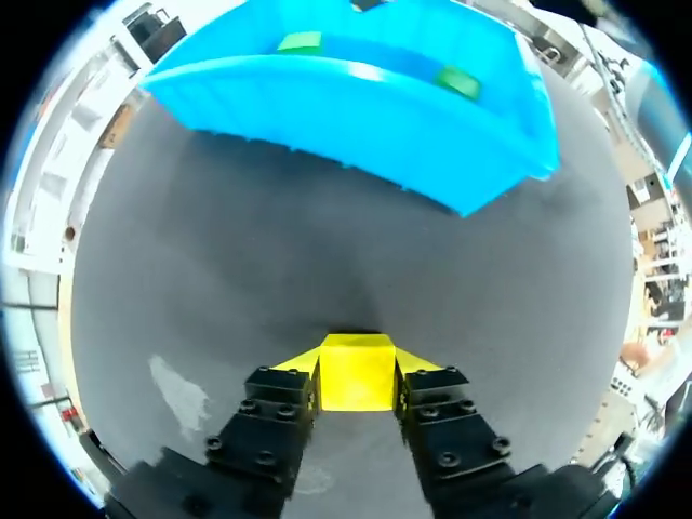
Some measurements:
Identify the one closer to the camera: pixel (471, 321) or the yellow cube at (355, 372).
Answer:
yellow cube at (355, 372)
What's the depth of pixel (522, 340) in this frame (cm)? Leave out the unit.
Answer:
11.7
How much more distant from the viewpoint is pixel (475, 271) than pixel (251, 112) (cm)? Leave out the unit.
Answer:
2.9
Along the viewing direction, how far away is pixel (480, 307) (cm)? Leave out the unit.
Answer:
11.9
